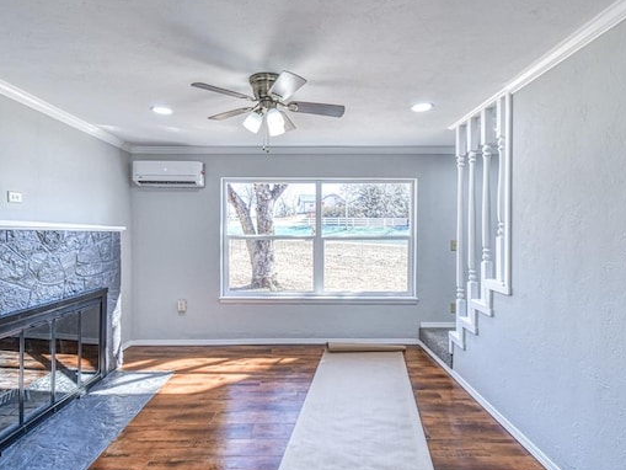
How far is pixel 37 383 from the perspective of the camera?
264cm

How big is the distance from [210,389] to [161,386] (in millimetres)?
435

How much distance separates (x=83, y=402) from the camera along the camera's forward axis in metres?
2.99

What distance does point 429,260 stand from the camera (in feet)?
14.9

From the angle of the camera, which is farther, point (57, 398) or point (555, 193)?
point (57, 398)

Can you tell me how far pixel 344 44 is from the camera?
201 centimetres

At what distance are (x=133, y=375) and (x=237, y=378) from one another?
0.97 metres

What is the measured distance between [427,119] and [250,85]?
1.65m

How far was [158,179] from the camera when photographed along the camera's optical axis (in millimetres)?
4284

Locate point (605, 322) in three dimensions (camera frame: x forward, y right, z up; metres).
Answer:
(1.81, 1.32, -0.40)

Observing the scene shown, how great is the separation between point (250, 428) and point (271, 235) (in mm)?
2360

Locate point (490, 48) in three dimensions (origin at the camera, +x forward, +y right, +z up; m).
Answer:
(2.08, 0.92, 0.97)

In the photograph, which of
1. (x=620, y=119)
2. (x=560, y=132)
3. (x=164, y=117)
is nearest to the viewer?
(x=620, y=119)

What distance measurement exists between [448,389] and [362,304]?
1.44 m

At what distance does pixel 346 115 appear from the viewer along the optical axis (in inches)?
128

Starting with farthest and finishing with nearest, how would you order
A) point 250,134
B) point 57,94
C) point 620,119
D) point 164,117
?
point 250,134, point 164,117, point 57,94, point 620,119

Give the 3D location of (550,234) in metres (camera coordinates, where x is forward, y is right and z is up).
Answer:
(2.22, 1.31, 0.00)

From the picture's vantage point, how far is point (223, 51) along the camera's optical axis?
81.0 inches

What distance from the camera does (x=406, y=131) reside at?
3.79 metres

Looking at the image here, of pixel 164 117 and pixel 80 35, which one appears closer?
pixel 80 35

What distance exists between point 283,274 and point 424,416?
7.53 ft

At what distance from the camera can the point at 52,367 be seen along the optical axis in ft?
9.13

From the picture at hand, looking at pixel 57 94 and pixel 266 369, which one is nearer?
pixel 57 94
